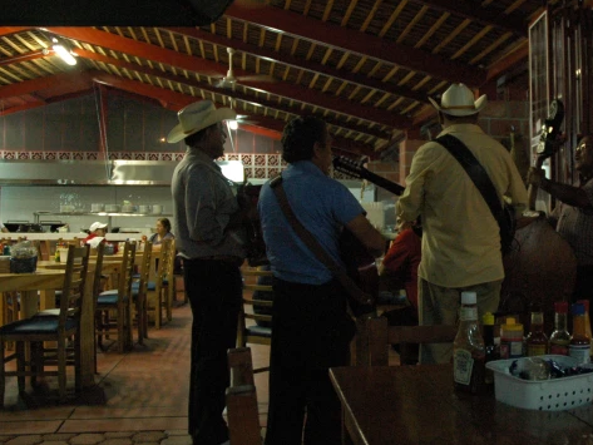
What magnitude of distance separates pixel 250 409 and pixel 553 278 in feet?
8.08

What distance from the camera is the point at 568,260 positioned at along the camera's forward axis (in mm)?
3159

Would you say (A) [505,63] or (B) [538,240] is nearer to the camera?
(B) [538,240]

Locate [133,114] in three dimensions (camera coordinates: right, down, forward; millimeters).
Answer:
(-3865, -2581, 17019)

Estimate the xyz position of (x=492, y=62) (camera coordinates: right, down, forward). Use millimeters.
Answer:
(1960, -1613, 6750)

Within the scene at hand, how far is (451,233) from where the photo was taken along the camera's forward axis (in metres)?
2.85

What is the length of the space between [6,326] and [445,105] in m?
2.92

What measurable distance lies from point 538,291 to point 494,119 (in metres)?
2.85

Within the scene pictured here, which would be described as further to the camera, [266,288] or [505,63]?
[505,63]

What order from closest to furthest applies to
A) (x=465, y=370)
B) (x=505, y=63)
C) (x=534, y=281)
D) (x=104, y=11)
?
(x=465, y=370) → (x=104, y=11) → (x=534, y=281) → (x=505, y=63)

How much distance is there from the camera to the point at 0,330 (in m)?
4.23

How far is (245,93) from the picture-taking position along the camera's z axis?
12307mm

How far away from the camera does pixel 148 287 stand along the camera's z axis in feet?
24.4

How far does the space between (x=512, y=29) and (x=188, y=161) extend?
3.44m

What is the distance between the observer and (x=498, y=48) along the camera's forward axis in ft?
20.8

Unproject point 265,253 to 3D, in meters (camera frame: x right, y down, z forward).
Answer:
(-0.14, 0.15, 3.30)

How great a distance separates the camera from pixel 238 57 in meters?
10.2

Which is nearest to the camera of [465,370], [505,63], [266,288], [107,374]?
[465,370]

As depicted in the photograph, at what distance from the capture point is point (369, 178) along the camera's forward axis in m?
3.40

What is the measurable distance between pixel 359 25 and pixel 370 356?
18.2ft

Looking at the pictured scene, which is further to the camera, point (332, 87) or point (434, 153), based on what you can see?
point (332, 87)

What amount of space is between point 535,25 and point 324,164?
2.51m

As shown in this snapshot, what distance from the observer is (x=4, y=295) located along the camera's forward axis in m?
6.16
